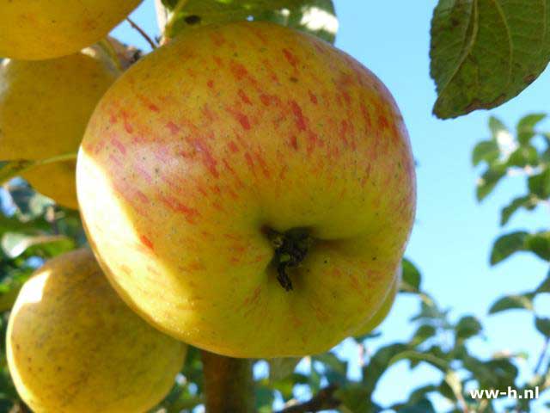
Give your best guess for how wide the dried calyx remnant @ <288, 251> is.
0.8 cm
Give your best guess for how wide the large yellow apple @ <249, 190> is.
7.7 cm
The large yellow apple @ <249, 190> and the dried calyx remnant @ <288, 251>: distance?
2.3 cm
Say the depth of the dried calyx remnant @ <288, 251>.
25.0 cm
